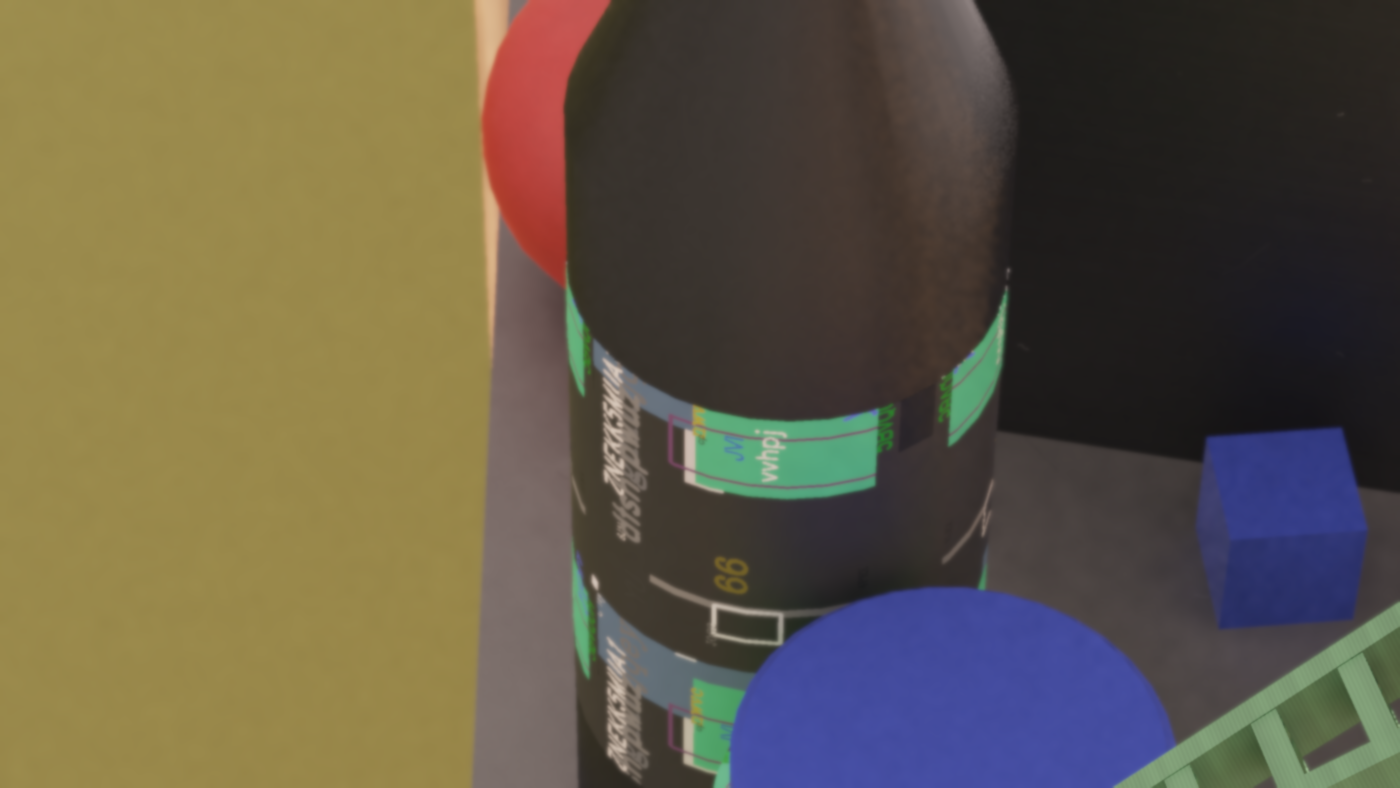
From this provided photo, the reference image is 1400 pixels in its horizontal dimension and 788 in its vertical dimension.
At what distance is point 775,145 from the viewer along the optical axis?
0.766 meters

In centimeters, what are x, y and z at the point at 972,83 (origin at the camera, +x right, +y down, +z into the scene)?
(4.4, -5.0, 78.1)

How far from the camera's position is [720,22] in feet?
2.498

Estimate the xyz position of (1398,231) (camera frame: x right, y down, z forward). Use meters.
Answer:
(0.136, -0.032, 0.938)

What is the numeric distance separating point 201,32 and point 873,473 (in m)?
1.444

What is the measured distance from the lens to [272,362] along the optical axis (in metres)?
2.082

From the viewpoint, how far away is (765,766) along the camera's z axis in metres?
0.803

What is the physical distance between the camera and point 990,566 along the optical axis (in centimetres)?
97.8

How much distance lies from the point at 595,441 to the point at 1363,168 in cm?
18.2

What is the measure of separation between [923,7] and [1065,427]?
0.243 meters

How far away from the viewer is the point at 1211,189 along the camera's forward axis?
94.0 cm

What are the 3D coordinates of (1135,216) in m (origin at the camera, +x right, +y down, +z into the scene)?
(0.086, -0.035, 0.950)

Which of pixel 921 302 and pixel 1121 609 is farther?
pixel 1121 609

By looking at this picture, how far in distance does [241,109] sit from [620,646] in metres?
1.350

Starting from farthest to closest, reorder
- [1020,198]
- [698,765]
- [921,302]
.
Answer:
[1020,198] > [698,765] > [921,302]

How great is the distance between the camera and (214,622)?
1.982 meters

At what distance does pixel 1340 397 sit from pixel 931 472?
6.93 inches

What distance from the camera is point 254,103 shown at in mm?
2192

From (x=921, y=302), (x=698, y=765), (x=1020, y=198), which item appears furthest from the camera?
(x=1020, y=198)

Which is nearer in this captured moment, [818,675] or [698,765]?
[818,675]

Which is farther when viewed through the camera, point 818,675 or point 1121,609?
point 1121,609

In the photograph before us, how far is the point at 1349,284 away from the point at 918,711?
183 mm

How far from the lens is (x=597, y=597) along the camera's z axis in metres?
0.864
